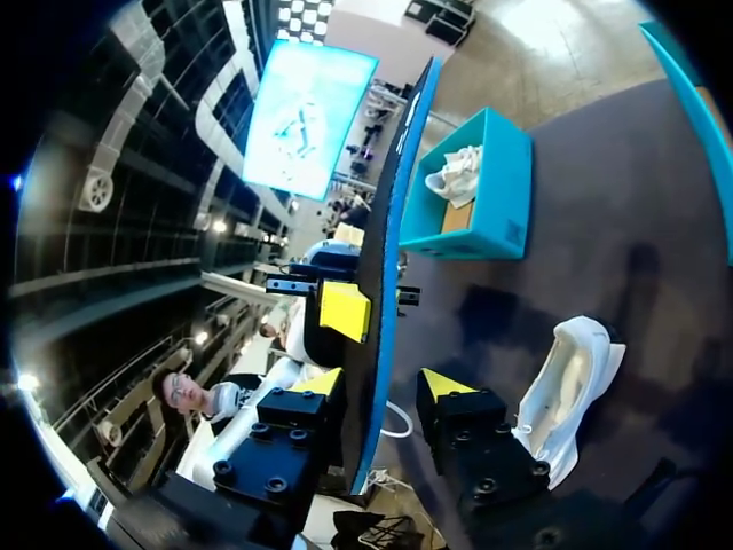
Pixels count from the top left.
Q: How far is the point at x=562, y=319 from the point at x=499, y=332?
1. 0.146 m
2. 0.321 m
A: 1
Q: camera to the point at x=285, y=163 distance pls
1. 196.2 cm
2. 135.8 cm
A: 2
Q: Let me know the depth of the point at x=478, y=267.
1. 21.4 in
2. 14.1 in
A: 1
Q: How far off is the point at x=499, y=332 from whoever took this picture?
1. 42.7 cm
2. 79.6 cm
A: 1
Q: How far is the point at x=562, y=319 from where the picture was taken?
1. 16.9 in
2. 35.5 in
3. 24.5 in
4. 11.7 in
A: 4
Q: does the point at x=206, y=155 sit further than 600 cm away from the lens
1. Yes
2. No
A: 2
